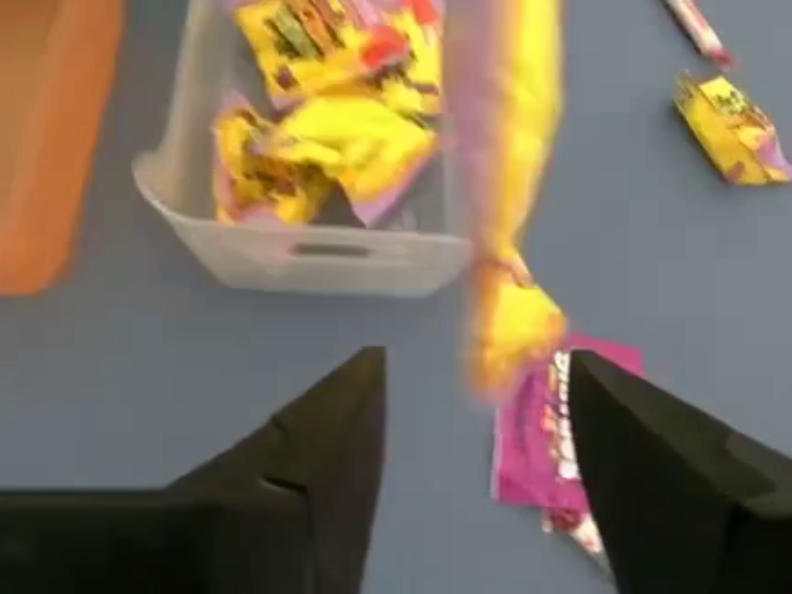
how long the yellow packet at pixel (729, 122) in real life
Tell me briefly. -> Approximately 7.0 centimetres.
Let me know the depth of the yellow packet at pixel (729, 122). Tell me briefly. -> Estimated at 33.6 centimetres.
